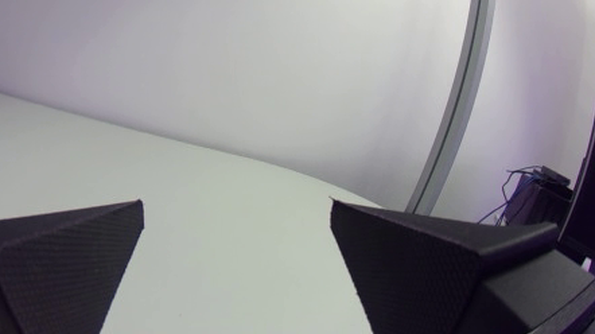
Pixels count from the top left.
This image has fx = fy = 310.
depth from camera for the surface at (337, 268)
45.6 cm
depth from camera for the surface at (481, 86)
97.9 cm
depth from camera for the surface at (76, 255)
6.0 cm
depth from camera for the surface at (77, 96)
64.7 cm
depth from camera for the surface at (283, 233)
50.4 cm
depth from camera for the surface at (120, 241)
8.5 cm
